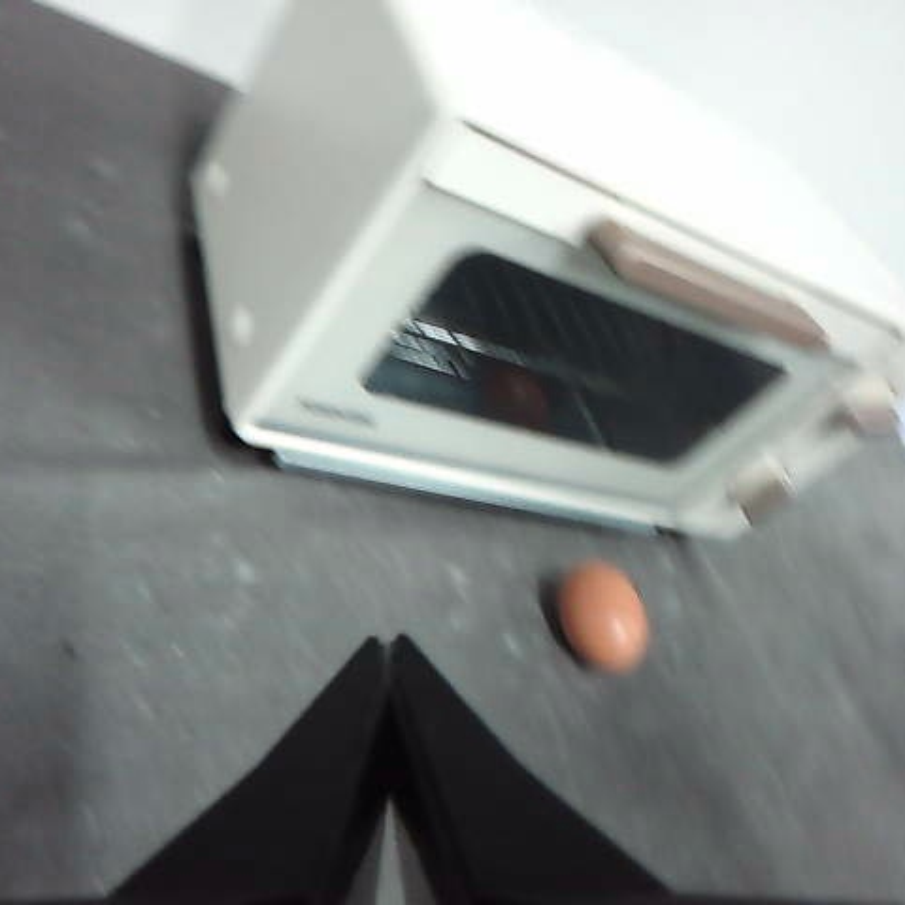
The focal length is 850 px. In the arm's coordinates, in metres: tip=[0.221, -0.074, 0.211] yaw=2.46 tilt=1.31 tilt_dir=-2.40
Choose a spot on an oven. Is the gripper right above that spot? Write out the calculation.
Oven: at (321, 229)
Where the gripper would land: below the image
Error right in the image ~ -0.006 m
Error up in the image ~ 0.246 m
Image right, in the arm's axes = (cos(yaw), sin(yaw)) = (cos(2.46), sin(2.46)) = (-0.777, 0.630)
Image up, in the arm's axes = (-sin(yaw), cos(yaw)) = (-0.630, -0.777)
Move = error right * image right + error up * image up = -0.006 * (-0.777, 0.630) + 0.246 * (-0.630, -0.777) = (-0.150, -0.195) m
Goal = tip + move = (0.221, -0.074) + (-0.150, -0.195) = (0.071, -0.269) m
Length of the move = sqrt((-0.150)**2 + (-0.195)**2) = 0.246 m
Lined up (within 0.02 m)? 0.246 >= 0.02, so no
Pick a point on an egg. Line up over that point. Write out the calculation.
Egg: at (606, 617)
Where the gripper would land: below the image
Error right in the image ~ 0.211 m
Error up in the image ~ 0.220 m
Image right, in the arm's axes = (cos(yaw), sin(yaw)) = (cos(2.46), sin(2.46)) = (-0.777, 0.630)
Image up, in the arm's axes = (-sin(yaw), cos(yaw)) = (-0.630, -0.777)
Move = error right * image right + error up * image up = 0.211 * (-0.777, 0.630) + 0.220 * (-0.630, -0.777) = (-0.303, -0.038) m
Goal = tip + move = (0.221, -0.074) + (-0.303, -0.038) = (-0.082, -0.112) m
Length of the move = sqrt((-0.303)**2 + (-0.038)**2) = 0.305 m
Lined up already (within 0.02 m)? 0.305 >= 0.02, so no
